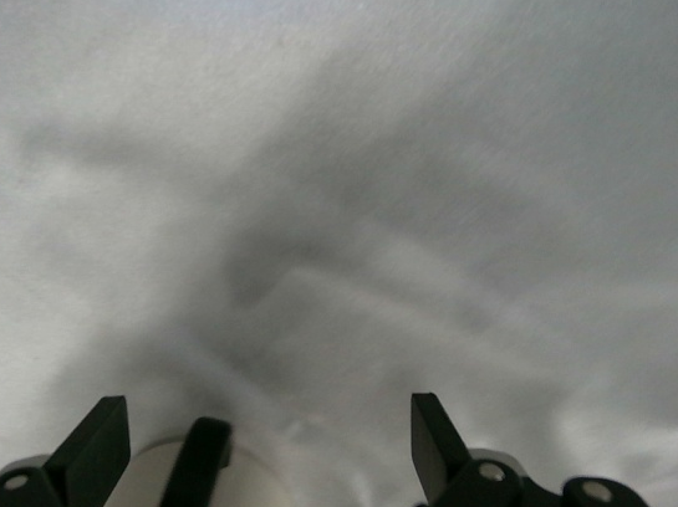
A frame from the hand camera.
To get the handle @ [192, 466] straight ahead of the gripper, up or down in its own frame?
Down
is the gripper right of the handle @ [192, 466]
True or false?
True
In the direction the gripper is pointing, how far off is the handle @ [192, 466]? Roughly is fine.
37 mm
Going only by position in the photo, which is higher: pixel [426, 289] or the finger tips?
Pixel [426, 289]
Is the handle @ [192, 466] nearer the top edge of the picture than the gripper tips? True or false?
False
